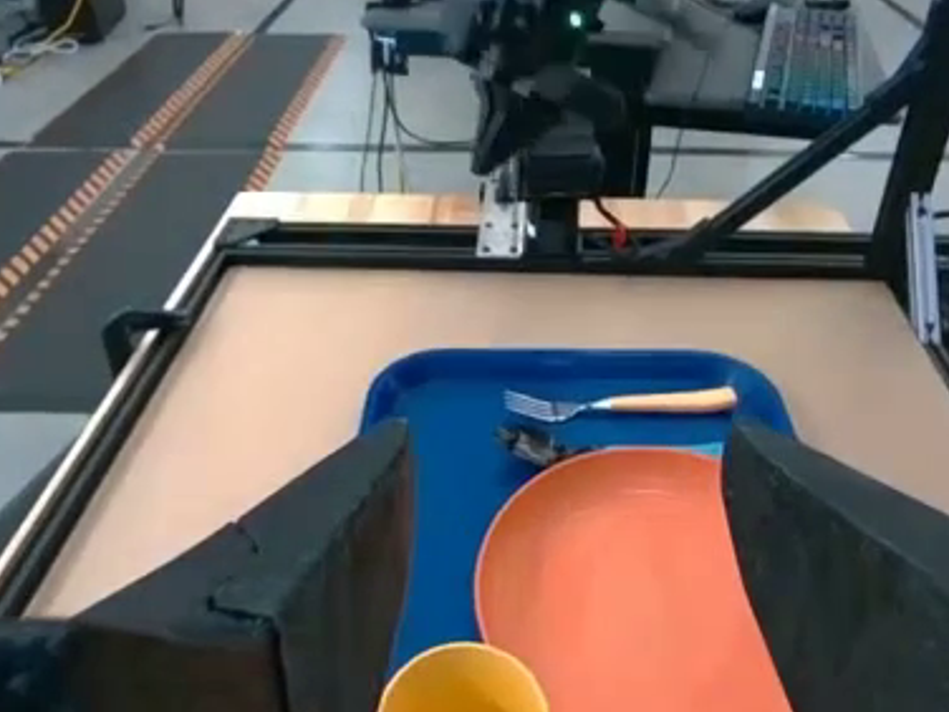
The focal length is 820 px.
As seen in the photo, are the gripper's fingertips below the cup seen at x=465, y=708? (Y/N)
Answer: N.
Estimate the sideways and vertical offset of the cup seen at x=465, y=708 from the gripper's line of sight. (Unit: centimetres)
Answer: Left: 2.9 cm, down: 31.5 cm.
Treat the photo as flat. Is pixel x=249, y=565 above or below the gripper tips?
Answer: Below.
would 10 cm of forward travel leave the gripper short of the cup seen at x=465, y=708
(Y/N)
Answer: Y.
